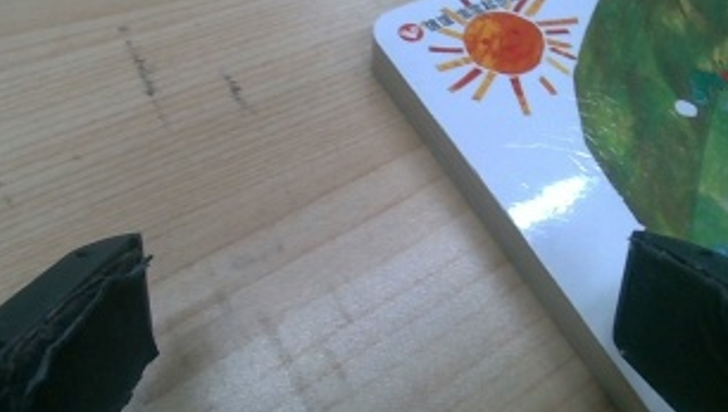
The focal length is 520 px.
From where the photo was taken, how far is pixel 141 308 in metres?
0.080

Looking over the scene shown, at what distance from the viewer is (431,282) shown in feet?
0.399

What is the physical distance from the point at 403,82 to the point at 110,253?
0.088m

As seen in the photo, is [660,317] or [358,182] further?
[358,182]

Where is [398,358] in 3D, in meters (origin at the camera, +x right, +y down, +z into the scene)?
(0.007, 0.033, 0.112)

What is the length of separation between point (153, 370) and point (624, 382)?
97 millimetres

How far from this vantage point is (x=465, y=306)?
4.70 inches

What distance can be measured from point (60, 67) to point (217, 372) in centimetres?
10.0

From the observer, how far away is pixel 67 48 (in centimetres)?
14.6

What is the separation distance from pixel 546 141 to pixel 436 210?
0.102ft

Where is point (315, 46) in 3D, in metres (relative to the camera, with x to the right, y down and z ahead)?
(-0.015, -0.047, 0.154)

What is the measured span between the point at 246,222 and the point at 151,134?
0.037m

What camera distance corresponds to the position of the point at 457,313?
0.118 m

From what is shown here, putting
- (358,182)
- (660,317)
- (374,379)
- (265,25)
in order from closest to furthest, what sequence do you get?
(660,317) → (374,379) → (358,182) → (265,25)

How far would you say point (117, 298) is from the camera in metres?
0.073

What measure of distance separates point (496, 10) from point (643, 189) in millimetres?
63

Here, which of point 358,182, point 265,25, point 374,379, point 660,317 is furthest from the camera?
point 265,25

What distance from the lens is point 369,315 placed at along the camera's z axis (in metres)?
0.116

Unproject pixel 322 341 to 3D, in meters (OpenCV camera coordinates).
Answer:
(-0.009, 0.030, 0.112)

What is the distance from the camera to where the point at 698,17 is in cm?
15.3

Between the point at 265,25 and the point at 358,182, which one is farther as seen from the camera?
the point at 265,25

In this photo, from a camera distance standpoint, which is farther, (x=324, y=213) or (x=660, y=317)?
(x=324, y=213)

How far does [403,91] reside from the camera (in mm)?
139
